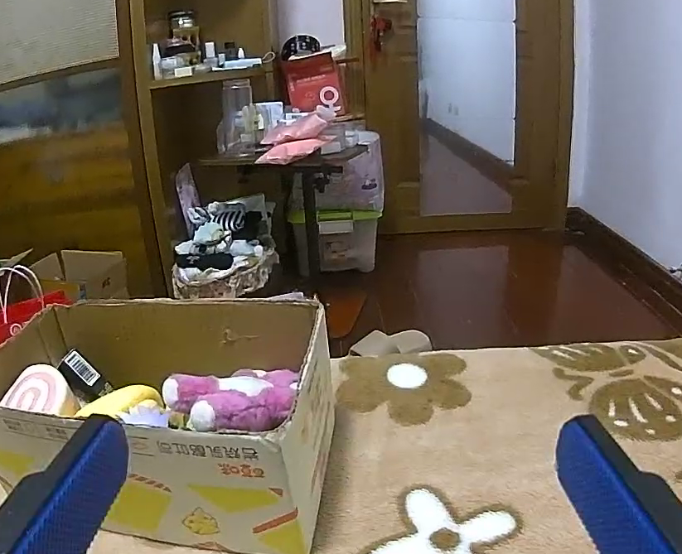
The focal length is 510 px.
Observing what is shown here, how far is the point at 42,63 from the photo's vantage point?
45.80 inches

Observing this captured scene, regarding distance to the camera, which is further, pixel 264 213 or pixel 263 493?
pixel 264 213

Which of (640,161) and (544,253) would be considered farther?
(544,253)

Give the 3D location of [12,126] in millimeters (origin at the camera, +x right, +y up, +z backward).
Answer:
(-1026, 469, -1311)

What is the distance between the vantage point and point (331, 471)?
354mm

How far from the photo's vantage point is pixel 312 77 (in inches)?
64.43

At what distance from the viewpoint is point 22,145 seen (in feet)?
4.389

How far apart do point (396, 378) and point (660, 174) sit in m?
1.449

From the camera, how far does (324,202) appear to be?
1.547 m

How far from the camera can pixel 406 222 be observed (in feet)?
6.695

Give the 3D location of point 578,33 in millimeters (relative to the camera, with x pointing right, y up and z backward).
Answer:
(964, 986, -1745)

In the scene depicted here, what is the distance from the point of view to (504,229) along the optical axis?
2100 mm

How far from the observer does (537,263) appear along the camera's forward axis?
1798 millimetres

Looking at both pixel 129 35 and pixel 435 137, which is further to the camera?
pixel 435 137

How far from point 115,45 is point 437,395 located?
123.6 cm

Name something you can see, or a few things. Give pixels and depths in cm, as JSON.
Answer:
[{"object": "pink-and-white roll plush", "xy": [43, 391], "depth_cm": 31.9}, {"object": "cardboard box", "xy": [213, 493], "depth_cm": 26.2}, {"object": "purple plush", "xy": [238, 397], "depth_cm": 31.1}, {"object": "yellow soft toy", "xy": [118, 399], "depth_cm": 32.4}]

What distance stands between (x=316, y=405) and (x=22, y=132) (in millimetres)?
1499

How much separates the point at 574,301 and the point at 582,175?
72.1 cm
